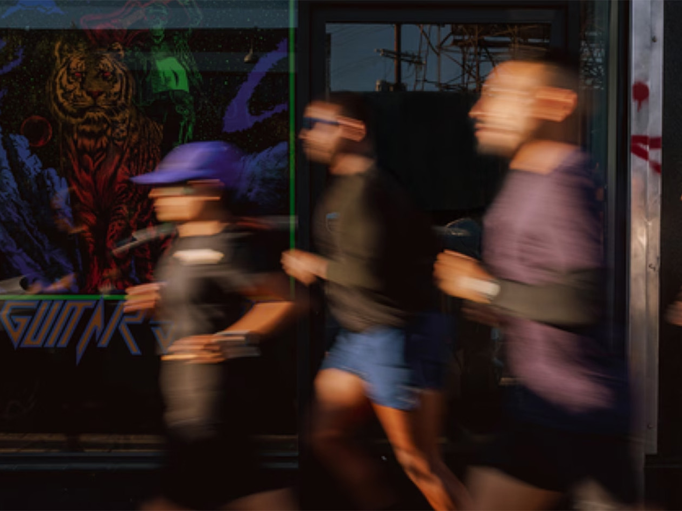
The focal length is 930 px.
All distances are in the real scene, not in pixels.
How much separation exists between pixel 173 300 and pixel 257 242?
38 centimetres

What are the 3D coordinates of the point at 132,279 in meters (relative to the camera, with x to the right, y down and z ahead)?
(-1.27, 0.15, 5.78)

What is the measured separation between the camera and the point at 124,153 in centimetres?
576

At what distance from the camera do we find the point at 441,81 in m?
5.58

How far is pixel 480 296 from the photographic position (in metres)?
3.18

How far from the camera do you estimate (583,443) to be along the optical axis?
2.94m

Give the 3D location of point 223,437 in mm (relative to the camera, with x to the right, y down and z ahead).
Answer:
(-431, 669, 3466)

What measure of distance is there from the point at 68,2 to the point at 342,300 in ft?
9.79

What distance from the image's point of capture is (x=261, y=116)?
5648mm

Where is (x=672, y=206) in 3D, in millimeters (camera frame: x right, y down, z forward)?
(1920, -283, 5298)

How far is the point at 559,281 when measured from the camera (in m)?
2.95

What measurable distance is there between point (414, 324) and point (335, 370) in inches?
15.5

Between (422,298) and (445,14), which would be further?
(445,14)

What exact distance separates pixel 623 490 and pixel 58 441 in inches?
153

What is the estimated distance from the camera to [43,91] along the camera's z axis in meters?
5.74

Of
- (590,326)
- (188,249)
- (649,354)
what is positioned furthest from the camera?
(649,354)

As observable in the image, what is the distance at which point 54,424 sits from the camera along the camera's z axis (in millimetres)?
5811

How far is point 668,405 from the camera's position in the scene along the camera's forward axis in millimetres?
5353

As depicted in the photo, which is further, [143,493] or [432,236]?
[143,493]

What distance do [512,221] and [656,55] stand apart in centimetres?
272

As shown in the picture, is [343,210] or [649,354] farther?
[649,354]

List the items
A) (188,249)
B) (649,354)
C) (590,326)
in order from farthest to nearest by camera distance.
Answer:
1. (649,354)
2. (188,249)
3. (590,326)

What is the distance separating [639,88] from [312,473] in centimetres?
298
